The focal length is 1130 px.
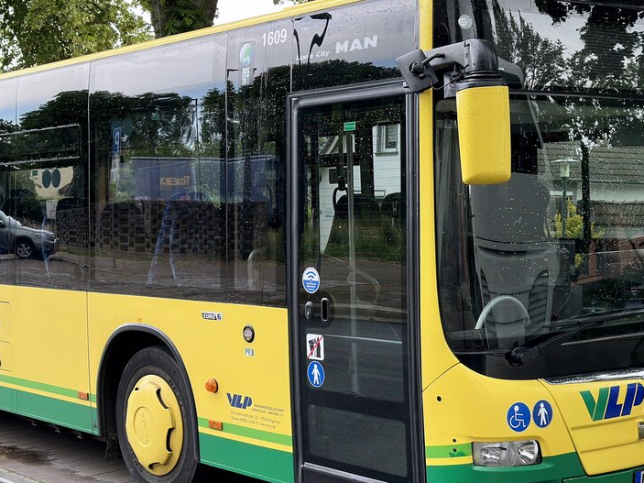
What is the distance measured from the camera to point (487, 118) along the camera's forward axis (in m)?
5.05

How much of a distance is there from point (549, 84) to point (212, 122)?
224cm

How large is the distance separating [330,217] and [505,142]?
1.36 meters

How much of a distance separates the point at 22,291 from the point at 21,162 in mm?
1041

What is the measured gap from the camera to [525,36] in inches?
224

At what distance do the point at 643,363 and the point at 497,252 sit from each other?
1.06 m

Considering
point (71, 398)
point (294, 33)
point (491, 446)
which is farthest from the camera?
point (71, 398)

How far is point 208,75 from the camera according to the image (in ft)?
23.2

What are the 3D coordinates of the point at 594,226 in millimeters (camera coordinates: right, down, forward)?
(1356, -73, 5731)

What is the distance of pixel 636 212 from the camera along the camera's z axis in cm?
593

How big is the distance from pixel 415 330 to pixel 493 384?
1.51ft

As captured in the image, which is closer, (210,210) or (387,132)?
(387,132)

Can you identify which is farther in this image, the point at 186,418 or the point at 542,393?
the point at 186,418

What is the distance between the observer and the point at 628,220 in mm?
5880

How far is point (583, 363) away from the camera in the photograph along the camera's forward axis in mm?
5653

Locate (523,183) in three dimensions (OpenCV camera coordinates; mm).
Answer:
(978, -281, 5558)

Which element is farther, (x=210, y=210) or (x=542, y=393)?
(x=210, y=210)

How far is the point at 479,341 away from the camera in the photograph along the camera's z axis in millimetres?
5448

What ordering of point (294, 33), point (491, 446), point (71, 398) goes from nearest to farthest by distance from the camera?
point (491, 446) < point (294, 33) < point (71, 398)

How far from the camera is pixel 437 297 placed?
18.0 ft

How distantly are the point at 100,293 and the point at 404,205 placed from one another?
3.09 meters

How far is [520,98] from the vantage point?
560 centimetres

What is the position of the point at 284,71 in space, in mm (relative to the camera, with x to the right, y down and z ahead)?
(-218, -985, 6516)
